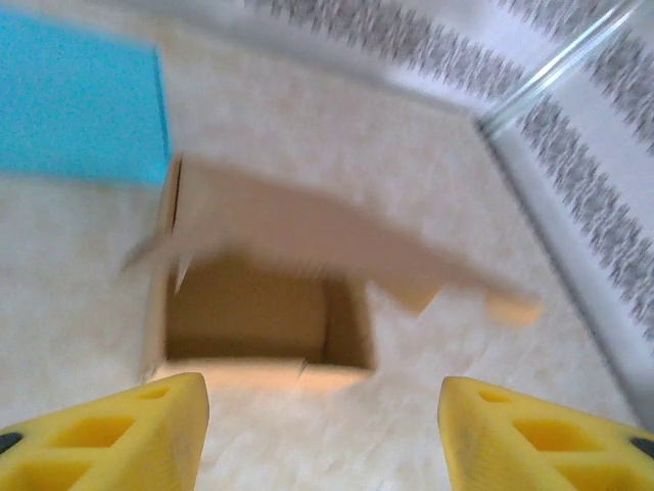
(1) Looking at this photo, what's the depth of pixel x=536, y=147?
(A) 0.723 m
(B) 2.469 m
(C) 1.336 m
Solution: (A) 0.723 m
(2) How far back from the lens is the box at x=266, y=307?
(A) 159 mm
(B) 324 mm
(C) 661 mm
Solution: (B) 324 mm
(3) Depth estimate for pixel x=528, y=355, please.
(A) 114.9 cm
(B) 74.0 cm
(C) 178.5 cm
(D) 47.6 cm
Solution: (D) 47.6 cm
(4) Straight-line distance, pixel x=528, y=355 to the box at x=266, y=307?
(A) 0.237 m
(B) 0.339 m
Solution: (B) 0.339 m
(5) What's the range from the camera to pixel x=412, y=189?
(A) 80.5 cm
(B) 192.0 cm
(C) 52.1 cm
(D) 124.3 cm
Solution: (C) 52.1 cm
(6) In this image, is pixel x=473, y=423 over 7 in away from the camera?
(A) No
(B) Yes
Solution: (A) No
